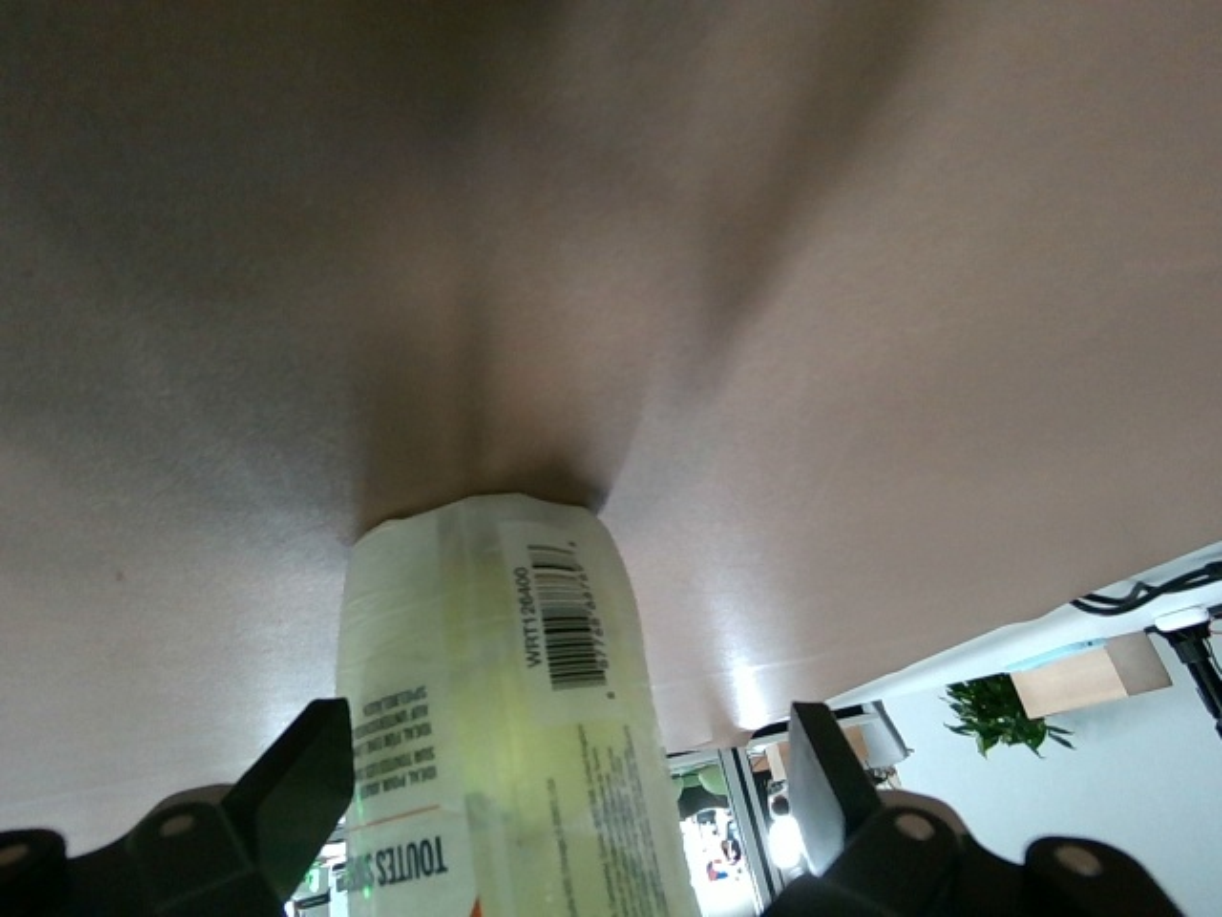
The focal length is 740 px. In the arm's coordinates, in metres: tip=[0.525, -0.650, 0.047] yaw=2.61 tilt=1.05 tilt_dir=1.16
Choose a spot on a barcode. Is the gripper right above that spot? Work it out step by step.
Barcode: pixel (568, 616)
Where the gripper would land: (528, 517)
Error right in the image ~ 0.006 m
Error up in the image ~ 0.020 m, ignoring height (the point only appears below the landing spot because of the viewpoint)
Image right, in the arm's axes = (cos(yaw), sin(yaw)) = (cos(2.61), sin(2.61)) = (-0.862, 0.507)
Image up, in the arm's axes = (-sin(yaw), cos(yaw)) = (-0.507, -0.862)
Move = error right * image right + error up * image up = 0.006 * (-0.862, 0.507) + 0.020 * (-0.507, -0.862) = (-0.015, -0.014) m
New position = tip + move = (0.525, -0.650) + (-0.015, -0.014) = (0.510, -0.664) m
Distance to move = sqrt((-0.015)**2 + (-0.014)**2) = 0.021 m
Lined up (within 0.02 m)? 0.021 >= 0.02, so no
